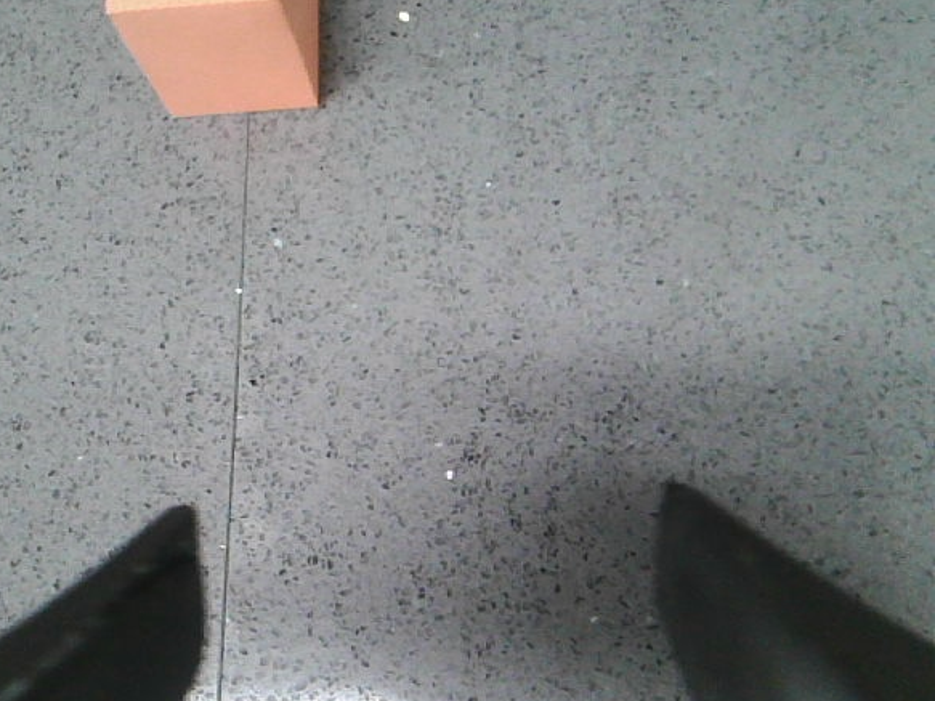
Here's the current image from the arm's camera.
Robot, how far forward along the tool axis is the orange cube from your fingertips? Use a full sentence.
The along-axis distance from the fingertips to the orange cube works out to 0.20 metres.

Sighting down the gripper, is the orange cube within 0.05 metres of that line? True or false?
false

